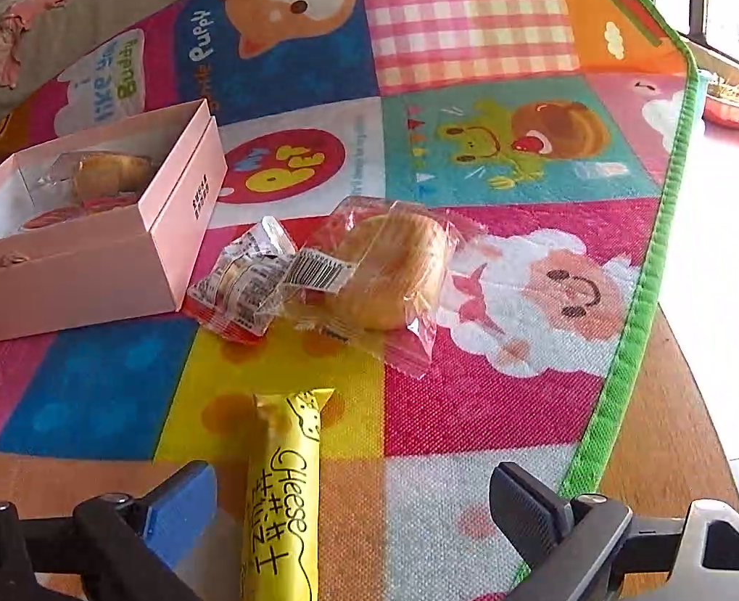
Between the point at 645,419 and the point at 212,335, the one lying at greater depth is the point at 212,335.
The direct distance between the point at 179,261 and the point at 429,169 works out to 19.7 cm.
From where the picture was taken, the point at 429,169 is about 39.6 cm away.
In camera coordinates, the point at 179,261 has a depth of 29.7 cm.
Taking depth into account, the point at 267,81 and the point at 360,479 are 41.7 cm apart.
